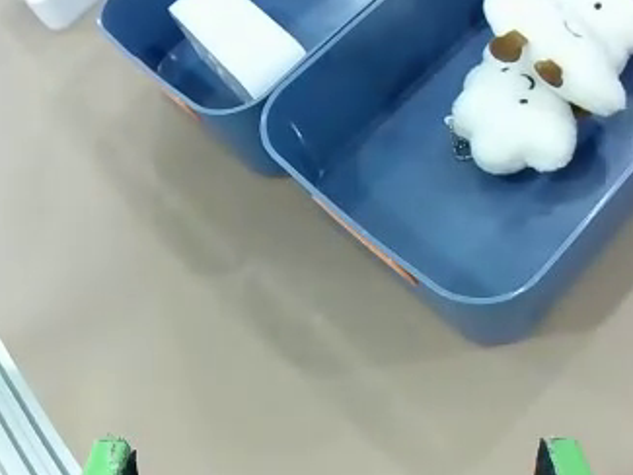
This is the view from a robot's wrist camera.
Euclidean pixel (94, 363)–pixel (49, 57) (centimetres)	34
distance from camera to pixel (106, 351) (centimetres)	49
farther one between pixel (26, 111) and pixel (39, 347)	pixel (26, 111)
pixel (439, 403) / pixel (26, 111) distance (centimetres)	48
